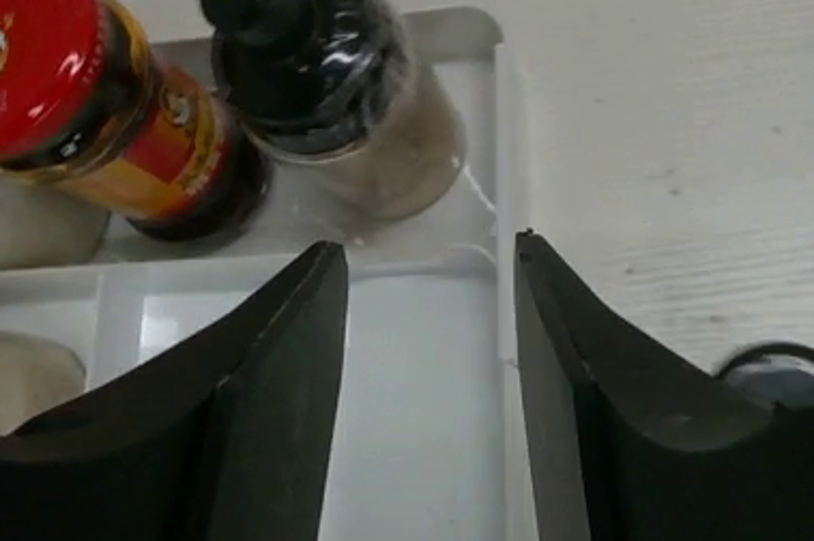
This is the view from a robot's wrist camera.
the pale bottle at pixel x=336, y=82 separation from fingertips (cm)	11.0
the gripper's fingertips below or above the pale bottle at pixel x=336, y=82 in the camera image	below
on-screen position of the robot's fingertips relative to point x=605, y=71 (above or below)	below
